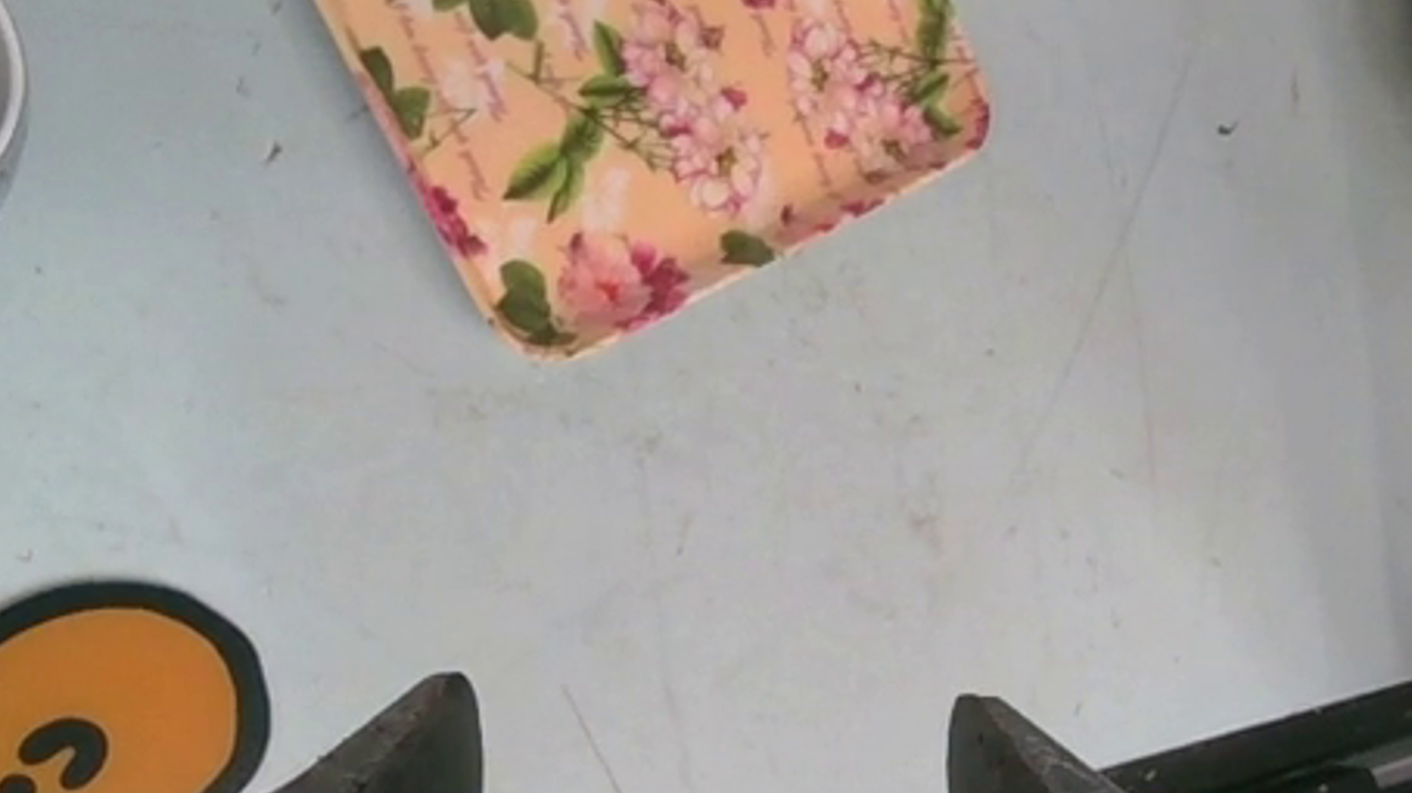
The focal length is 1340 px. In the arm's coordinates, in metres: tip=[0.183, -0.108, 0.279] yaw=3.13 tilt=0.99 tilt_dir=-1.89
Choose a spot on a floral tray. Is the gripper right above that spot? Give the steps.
Floral tray: at (636, 13)
Spot straight below the gripper: (322, 650)
Error right in the image ~ 0.098 m
Error up in the image ~ 0.210 m
Image right, in the arm's axes = (cos(yaw), sin(yaw)) = (cos(3.13), sin(3.13)) = (-1.000, 0.012)
Image up, in the arm's axes = (-sin(yaw), cos(yaw)) = (-0.012, -1.000)
Move = error right * image right + error up * image up = 0.098 * (-1.000, 0.012) + 0.210 * (-0.012, -1.000) = (-0.101, -0.209) m
New position = tip + move = (0.183, -0.108) + (-0.101, -0.209) = (0.082, -0.317) m
Length of the move = sqrt((-0.101)**2 + (-0.209)**2) = 0.232 m
Lined up (within 0.02 m)? 0.232 >= 0.02, so no
